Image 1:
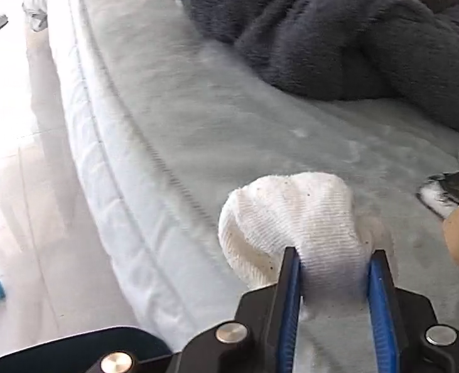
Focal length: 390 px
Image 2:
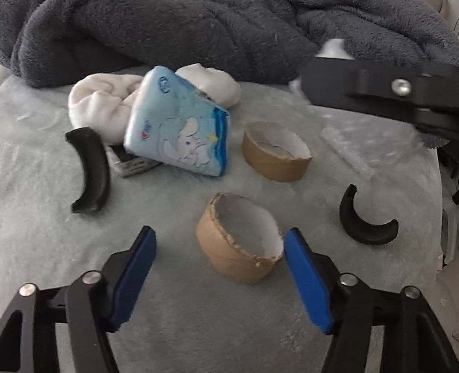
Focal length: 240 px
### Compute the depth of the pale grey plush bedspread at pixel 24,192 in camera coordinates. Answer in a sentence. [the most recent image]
I'd estimate 4.8 inches.

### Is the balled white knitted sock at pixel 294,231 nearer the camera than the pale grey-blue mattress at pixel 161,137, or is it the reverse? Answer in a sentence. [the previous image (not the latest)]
The balled white knitted sock is closer to the camera.

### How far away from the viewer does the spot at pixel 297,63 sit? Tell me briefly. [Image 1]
13.3 inches, roughly.

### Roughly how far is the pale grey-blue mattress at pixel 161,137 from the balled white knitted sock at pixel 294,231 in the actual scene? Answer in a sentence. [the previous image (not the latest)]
It comes to 8.5 inches.

